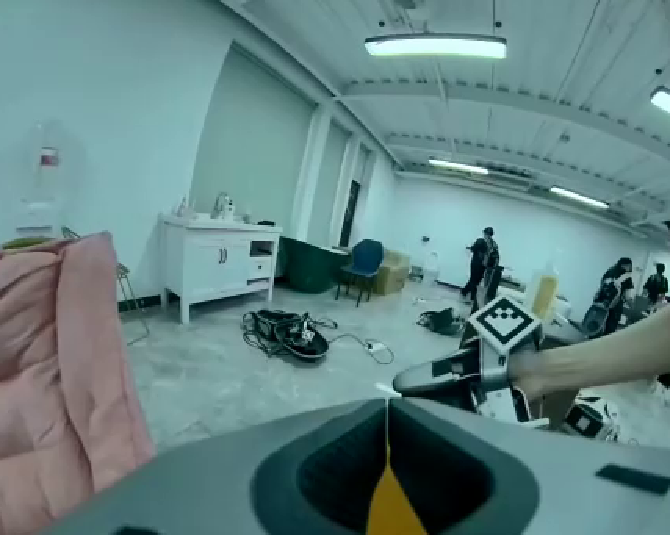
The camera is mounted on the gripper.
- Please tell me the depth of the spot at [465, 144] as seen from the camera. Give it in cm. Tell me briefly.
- The estimated depth of the spot at [465, 144] from the camera is 347.2 cm.
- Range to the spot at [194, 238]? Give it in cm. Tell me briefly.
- The spot at [194, 238] lies at roughly 166.6 cm from the camera.
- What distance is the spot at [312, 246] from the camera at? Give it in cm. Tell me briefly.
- From where the picture was taken, the spot at [312, 246] is about 274.1 cm away.
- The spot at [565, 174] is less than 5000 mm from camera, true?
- Yes.
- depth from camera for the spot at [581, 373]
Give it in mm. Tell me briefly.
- Relative to the camera, the spot at [581, 373] sits at a depth of 160 mm.
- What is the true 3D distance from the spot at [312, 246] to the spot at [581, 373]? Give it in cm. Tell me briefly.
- The real-world distance between the spot at [312, 246] and the spot at [581, 373] is approximately 266.2 cm.
